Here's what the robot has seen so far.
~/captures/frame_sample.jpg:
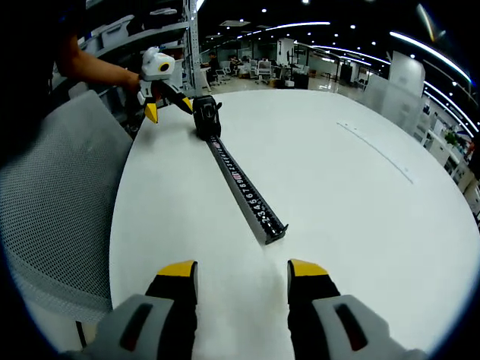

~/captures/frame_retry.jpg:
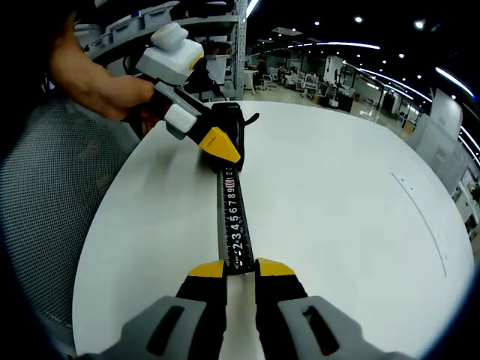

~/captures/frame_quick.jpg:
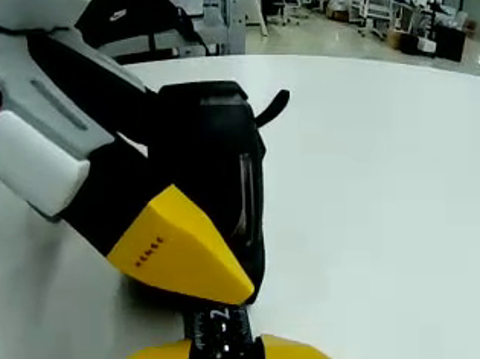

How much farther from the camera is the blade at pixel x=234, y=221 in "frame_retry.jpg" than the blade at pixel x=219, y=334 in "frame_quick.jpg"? 32 mm
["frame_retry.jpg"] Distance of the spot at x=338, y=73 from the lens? 3439 mm
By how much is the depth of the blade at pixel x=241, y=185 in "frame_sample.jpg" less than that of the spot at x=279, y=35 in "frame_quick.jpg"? 3671 mm
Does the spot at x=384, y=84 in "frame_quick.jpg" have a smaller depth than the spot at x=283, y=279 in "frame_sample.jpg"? No
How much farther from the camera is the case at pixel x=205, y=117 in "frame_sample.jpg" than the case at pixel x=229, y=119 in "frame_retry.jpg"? 110 mm
